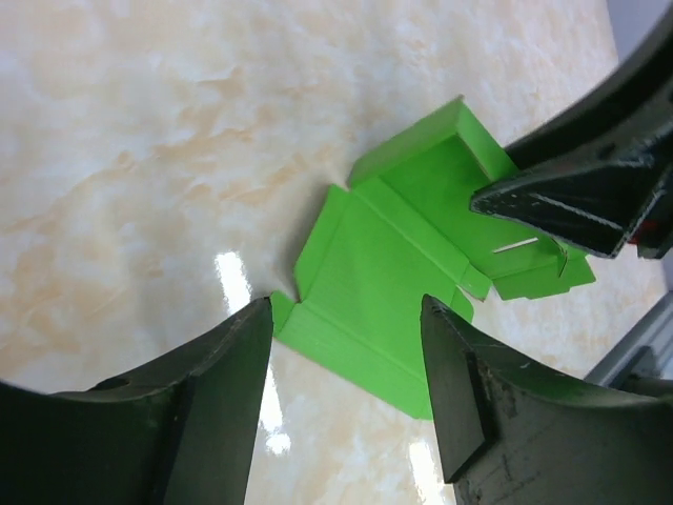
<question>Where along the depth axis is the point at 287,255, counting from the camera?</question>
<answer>About 23.1 cm.</answer>
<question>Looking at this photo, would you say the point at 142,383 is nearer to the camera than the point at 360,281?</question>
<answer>Yes.</answer>
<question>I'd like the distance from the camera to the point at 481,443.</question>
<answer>About 8.0 cm.</answer>
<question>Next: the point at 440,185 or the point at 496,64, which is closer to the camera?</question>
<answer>The point at 440,185.</answer>
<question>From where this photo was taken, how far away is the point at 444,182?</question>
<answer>About 25.3 cm.</answer>
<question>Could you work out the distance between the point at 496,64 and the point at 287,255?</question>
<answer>About 30.1 cm.</answer>
